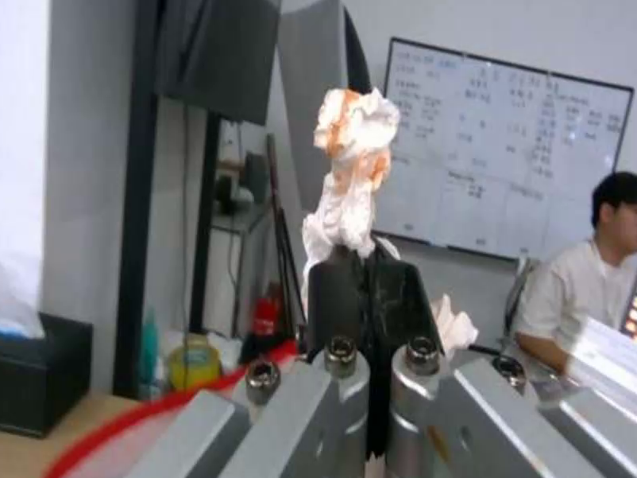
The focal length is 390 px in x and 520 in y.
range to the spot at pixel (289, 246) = 282 cm.
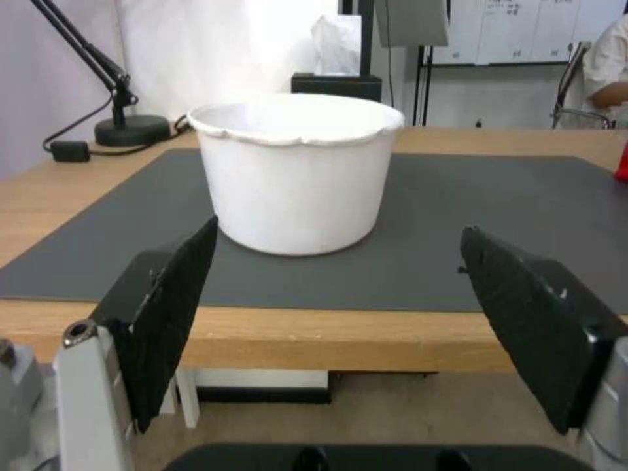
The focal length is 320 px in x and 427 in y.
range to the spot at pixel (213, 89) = 82 cm.
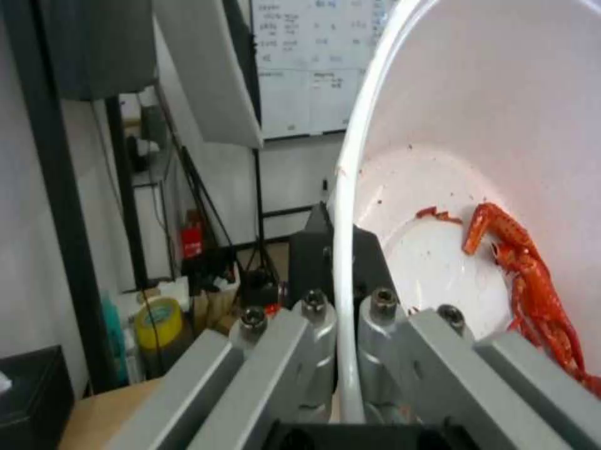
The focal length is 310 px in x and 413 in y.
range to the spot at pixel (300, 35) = 241 cm.
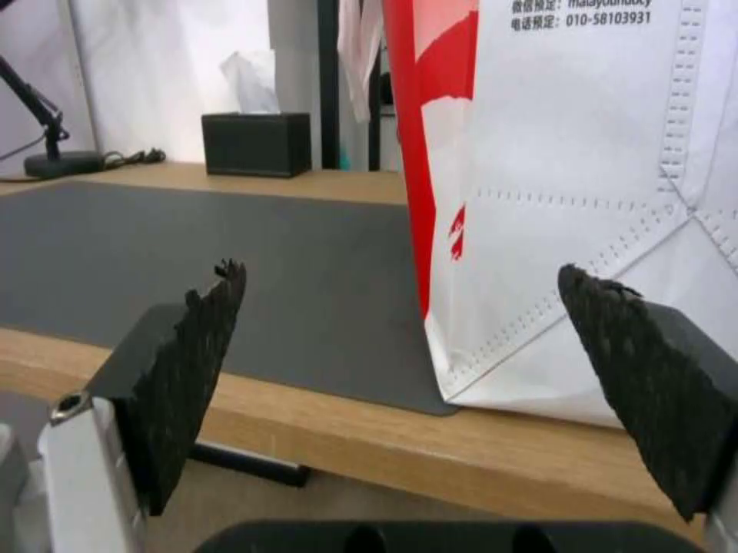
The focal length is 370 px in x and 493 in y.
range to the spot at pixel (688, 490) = 8 cm.
